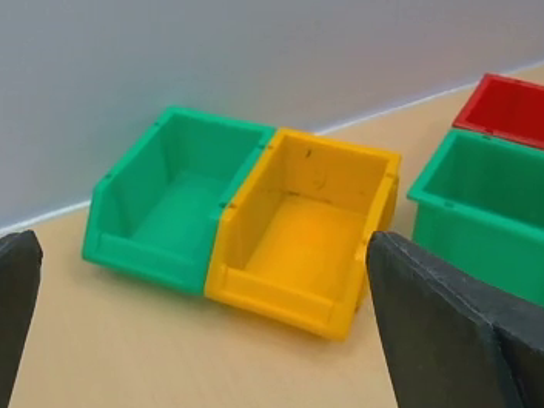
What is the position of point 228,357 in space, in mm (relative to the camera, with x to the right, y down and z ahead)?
(-35, 122, 483)

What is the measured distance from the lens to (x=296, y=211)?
60.6 centimetres

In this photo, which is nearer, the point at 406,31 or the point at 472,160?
the point at 472,160

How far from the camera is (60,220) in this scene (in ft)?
1.996

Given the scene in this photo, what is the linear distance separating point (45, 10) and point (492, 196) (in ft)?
1.467

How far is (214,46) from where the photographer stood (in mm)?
597

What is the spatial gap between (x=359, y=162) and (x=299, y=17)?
6.83 inches

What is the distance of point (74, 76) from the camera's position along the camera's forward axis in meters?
0.545

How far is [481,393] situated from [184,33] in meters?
0.531

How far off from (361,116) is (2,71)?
0.422 m

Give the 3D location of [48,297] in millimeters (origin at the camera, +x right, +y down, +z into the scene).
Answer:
(-200, 84, 529)

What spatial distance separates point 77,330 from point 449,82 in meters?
0.551

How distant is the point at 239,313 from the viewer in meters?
0.517

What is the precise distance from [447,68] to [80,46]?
0.462 meters

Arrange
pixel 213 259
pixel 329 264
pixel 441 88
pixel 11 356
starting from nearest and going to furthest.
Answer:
pixel 11 356, pixel 213 259, pixel 329 264, pixel 441 88

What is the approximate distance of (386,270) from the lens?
140 millimetres

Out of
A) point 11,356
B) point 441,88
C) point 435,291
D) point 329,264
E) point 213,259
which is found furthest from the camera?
point 441,88

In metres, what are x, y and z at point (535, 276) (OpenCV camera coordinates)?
(0.209, 0.057, 0.498)

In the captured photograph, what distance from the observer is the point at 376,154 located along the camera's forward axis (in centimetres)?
55.4

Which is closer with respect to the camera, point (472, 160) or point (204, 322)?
point (204, 322)

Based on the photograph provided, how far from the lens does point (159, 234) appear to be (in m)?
0.584

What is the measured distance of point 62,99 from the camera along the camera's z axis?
21.76 inches

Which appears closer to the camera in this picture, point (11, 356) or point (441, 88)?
point (11, 356)
